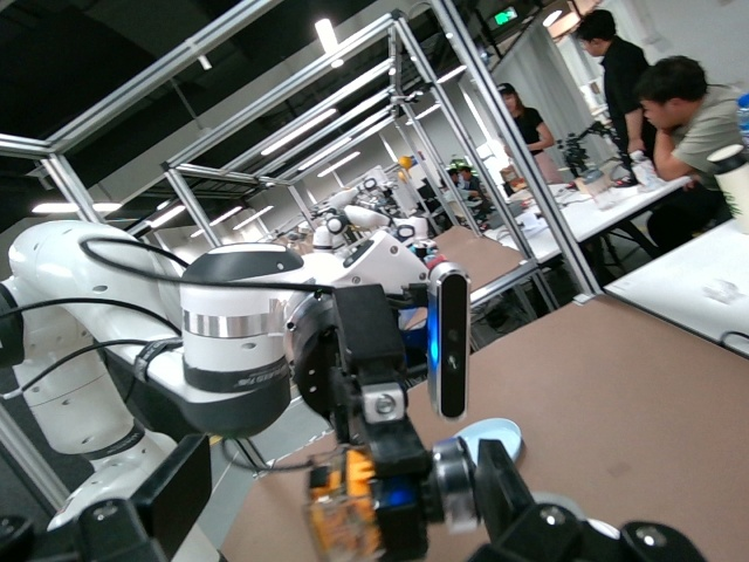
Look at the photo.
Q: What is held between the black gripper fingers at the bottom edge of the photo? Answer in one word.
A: Nothing
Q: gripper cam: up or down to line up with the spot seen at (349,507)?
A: down
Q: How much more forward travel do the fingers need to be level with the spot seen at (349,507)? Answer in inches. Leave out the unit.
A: 3.4
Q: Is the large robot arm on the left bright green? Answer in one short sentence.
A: No, it is mostly white.
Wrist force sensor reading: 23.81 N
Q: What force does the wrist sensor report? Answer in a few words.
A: 23.81 N
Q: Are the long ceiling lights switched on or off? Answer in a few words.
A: Switched on
